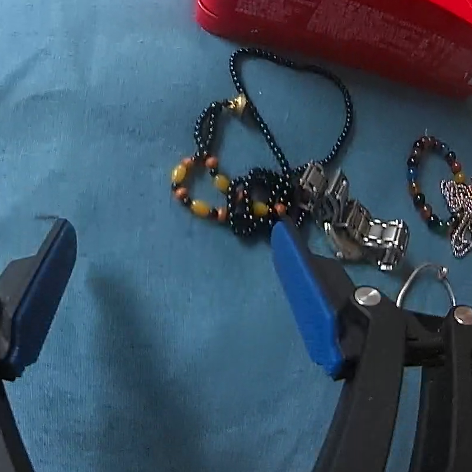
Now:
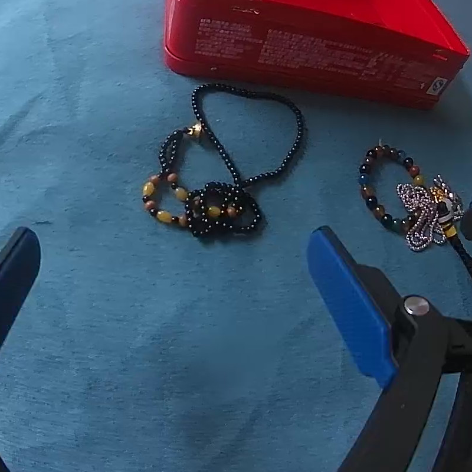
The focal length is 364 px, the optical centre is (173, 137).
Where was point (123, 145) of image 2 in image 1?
[146, 118]
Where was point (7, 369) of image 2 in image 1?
hidden
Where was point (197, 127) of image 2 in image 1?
[239, 100]
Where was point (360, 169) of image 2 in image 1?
[408, 162]
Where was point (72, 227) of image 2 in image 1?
[82, 224]
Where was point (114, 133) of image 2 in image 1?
[135, 102]
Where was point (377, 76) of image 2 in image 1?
[425, 59]
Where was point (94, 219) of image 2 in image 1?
[111, 214]
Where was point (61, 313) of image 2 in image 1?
[70, 338]
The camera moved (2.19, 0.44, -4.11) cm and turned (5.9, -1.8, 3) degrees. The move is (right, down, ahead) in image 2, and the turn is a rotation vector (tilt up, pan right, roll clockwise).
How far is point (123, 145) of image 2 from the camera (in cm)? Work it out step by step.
In image 1: (146, 118)
Lens distortion: small
With the camera's turn undone = (146, 118) rotated by (-5.9, 1.8, -3) degrees = (158, 157)
Disparity in x = 158 - 123 = 35 px
Pixels from centre = 158 - 173 = -15 px
Depth = (focal length * move right - pixels from centre * move ahead) / disparity = (364 * 2.19 - (-15) * (-4.11)) / 35 = (797.16 - 61.65) / 35 = 735.51 / 35 = 21.0 cm
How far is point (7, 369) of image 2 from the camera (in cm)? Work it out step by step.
In image 1: hidden, so can't triangulate
Depth: about 12.5 cm
